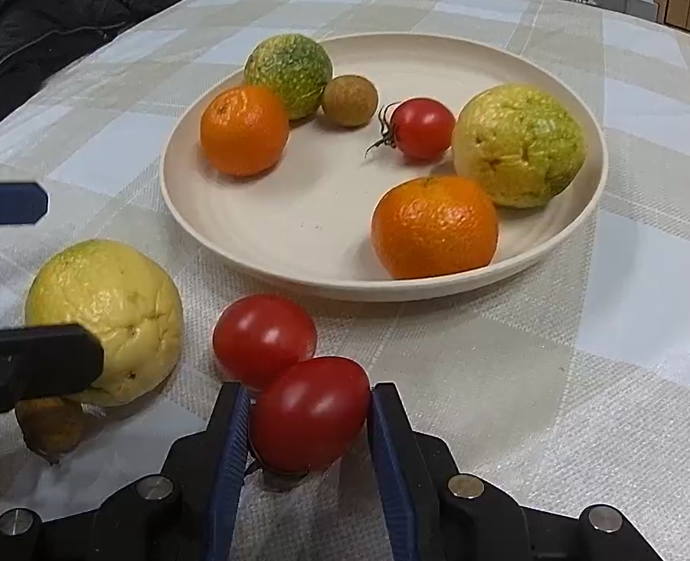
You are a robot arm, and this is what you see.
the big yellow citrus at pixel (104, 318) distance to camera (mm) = 122
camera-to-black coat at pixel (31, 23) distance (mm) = 601
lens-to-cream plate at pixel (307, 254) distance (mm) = 191
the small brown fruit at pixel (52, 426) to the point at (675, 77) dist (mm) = 443
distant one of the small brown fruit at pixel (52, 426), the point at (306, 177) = point at (306, 177)
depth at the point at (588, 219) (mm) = 194
